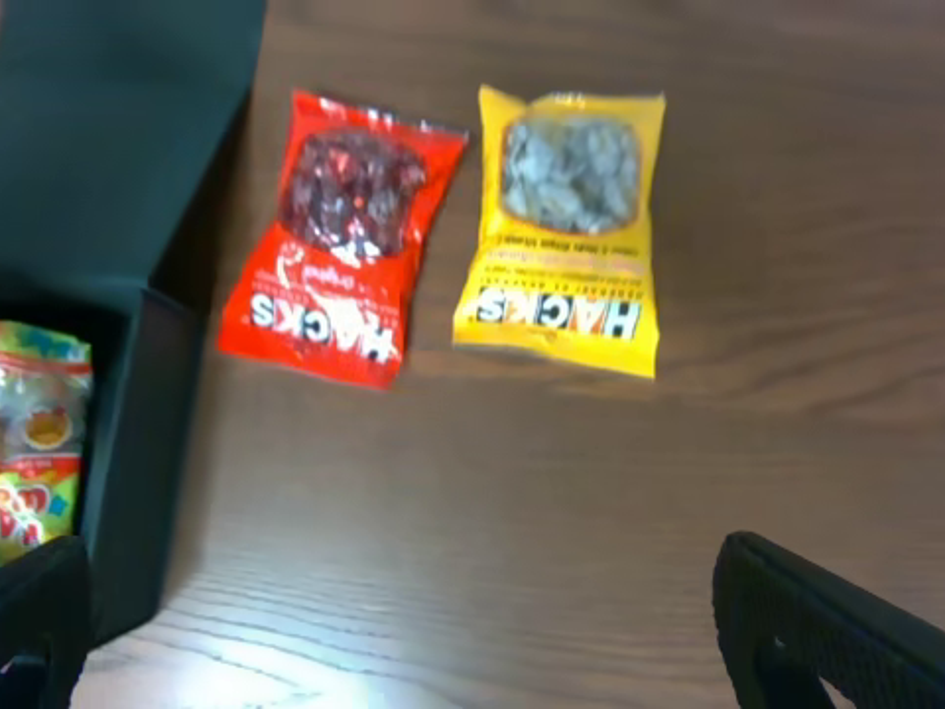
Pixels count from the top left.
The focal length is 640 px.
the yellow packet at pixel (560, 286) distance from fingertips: 286 mm
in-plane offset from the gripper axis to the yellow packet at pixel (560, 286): 91 mm right / 44 mm down
